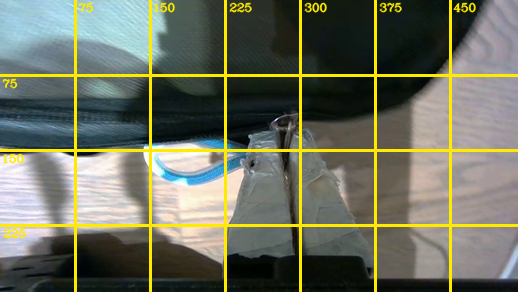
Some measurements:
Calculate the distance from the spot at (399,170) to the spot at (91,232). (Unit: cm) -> 40.5
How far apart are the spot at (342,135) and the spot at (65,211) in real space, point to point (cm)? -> 33.8
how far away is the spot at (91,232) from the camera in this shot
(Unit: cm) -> 31.9
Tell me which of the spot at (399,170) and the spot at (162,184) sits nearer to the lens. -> spot at (162,184)
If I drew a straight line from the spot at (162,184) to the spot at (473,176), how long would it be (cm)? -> 42.8
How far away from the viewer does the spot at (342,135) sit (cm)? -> 31.2
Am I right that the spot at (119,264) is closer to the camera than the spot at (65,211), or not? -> Nope
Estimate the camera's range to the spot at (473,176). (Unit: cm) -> 37.3
